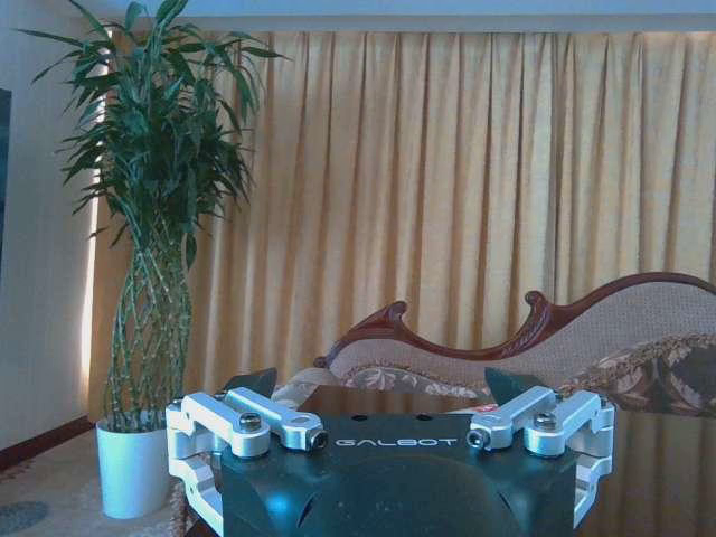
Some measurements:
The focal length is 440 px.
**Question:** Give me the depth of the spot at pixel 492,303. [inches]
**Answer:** 89.9 in

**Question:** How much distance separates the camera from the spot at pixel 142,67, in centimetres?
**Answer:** 169.0 cm

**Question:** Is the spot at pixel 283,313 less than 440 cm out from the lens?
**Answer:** Yep

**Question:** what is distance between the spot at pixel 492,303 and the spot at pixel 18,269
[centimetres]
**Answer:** 231.1 cm

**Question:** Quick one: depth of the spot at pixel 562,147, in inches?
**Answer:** 89.6 in

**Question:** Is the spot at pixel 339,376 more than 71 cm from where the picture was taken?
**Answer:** Yep

